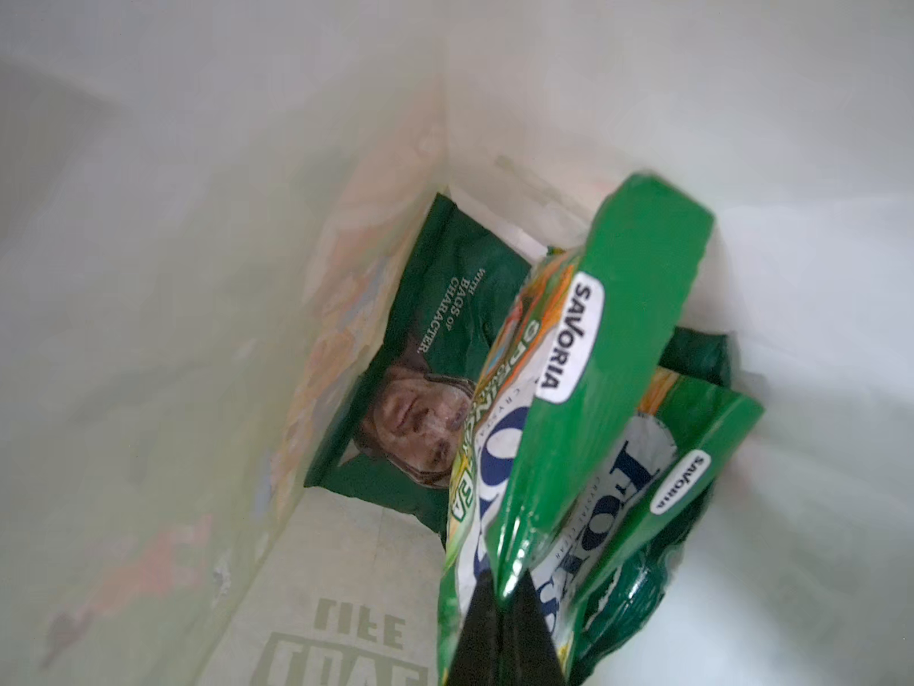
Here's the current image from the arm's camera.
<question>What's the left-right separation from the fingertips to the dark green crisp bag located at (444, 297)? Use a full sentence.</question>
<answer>With respect to the gripper tips, the lateral displacement of the dark green crisp bag located at (444, 297) is 3.9 cm left.</answer>
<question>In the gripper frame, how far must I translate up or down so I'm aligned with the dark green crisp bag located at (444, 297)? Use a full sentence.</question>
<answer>The vertical component of the dark green crisp bag located at (444, 297)'s offset from the gripper axis, in the wrist image, is 1.8 cm up.</answer>
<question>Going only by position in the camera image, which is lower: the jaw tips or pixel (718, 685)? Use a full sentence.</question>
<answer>Pixel (718, 685) is lower in the camera image.</answer>
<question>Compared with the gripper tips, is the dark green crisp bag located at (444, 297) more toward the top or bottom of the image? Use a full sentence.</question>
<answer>The dark green crisp bag located at (444, 297) is nearer the top of the image than the gripper tips.</answer>
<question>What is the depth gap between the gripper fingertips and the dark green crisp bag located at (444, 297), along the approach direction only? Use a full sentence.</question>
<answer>In the pointing direction, the distance still to close between the jaws and the dark green crisp bag located at (444, 297) is 15.3 cm.</answer>
